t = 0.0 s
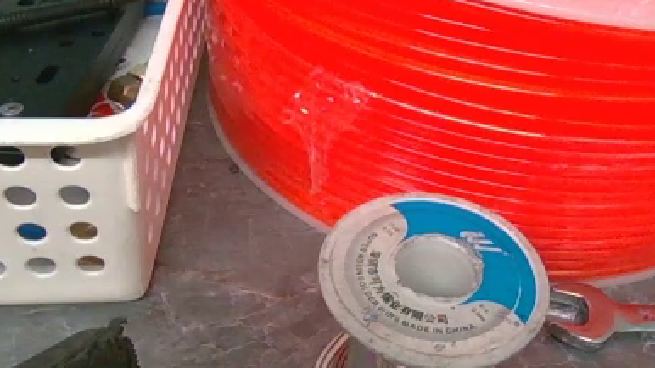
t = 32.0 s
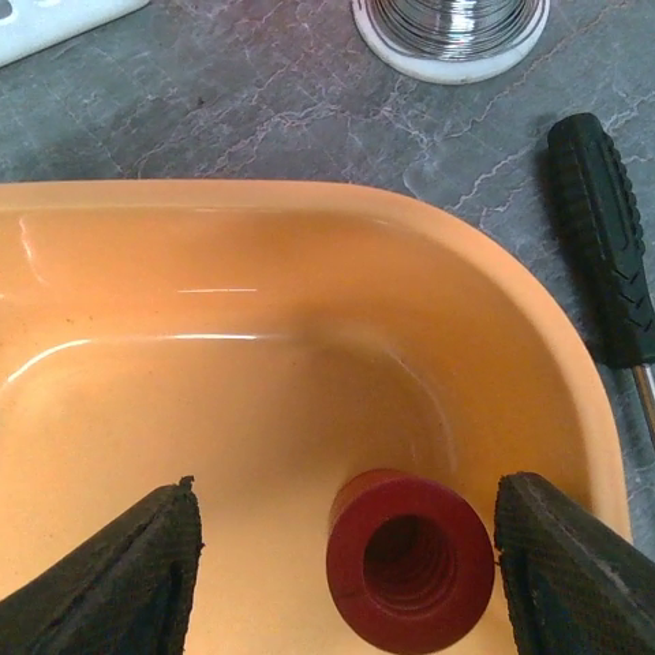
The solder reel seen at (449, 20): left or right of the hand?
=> right
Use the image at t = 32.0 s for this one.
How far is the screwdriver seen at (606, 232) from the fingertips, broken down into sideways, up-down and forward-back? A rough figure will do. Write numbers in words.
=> right: three inches / up: one inch / forward: three inches
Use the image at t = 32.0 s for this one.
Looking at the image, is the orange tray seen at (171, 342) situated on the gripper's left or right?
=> left
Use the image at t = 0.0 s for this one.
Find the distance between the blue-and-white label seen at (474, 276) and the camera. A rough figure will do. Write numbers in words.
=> seven inches
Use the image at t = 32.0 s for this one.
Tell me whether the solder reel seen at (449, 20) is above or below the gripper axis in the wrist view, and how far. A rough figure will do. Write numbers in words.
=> up: three inches
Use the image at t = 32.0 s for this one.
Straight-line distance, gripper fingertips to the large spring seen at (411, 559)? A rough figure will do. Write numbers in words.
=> one inch
